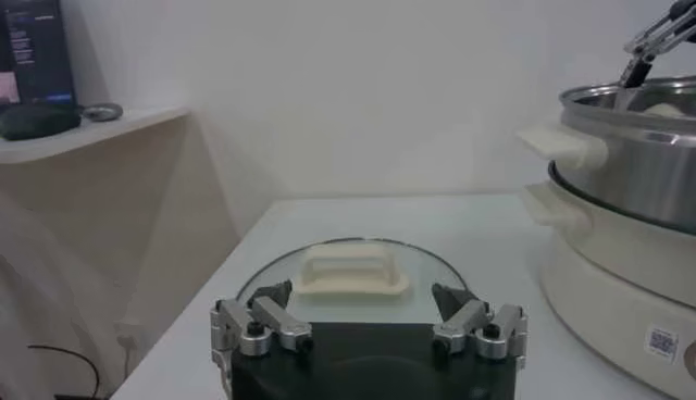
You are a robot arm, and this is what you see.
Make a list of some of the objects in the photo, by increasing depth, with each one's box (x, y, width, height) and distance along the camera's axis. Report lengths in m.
- round metal object: [557, 77, 139, 158], 0.246 m
- white electric steamer pot: [519, 78, 177, 321], 0.270 m
- glass pot lid: [237, 238, 231, 86], 0.407 m
- black computer mouse: [0, 104, 82, 37], 0.482 m
- black monitor: [0, 0, 77, 107], 0.686 m

